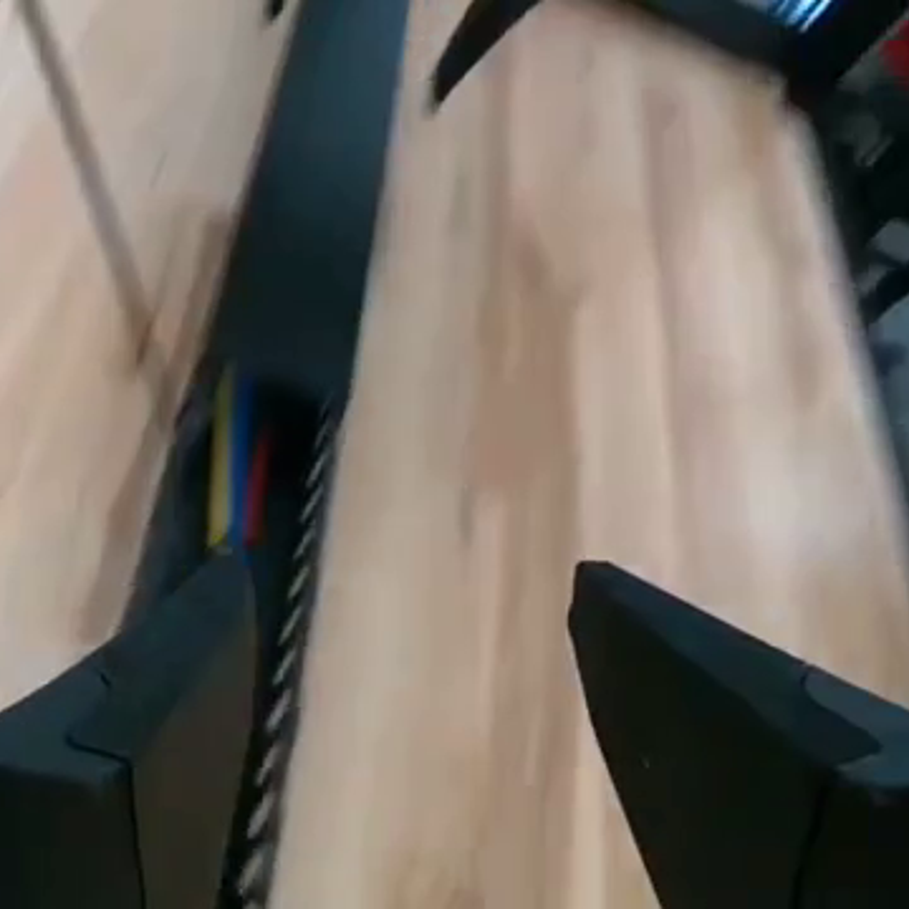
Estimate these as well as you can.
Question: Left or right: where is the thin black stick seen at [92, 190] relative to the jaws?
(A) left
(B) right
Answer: A

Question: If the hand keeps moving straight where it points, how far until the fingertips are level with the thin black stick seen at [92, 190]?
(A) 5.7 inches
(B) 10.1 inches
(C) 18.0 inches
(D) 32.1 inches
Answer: B

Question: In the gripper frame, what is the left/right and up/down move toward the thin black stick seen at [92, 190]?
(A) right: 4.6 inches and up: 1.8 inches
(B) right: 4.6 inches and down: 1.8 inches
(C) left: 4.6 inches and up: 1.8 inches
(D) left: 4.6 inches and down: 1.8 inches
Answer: C

